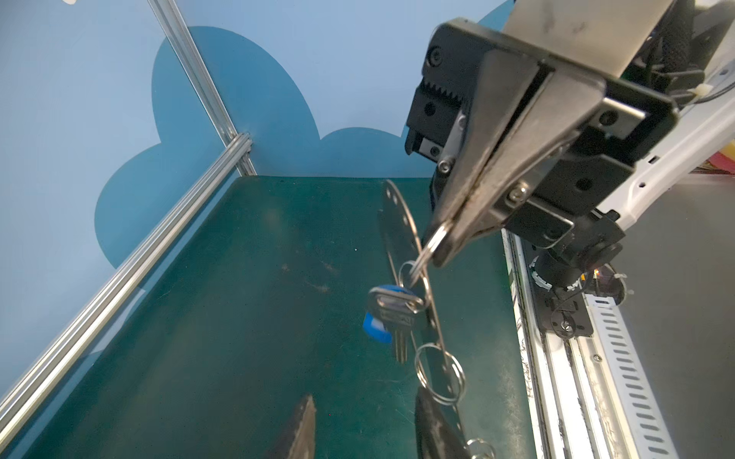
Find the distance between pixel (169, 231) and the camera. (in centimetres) 55.0
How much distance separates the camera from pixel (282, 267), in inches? 21.1
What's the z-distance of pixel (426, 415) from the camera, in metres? 0.078
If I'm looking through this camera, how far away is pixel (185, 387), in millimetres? 412
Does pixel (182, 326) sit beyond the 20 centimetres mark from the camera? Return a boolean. True
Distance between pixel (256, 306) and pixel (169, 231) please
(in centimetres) 26.2
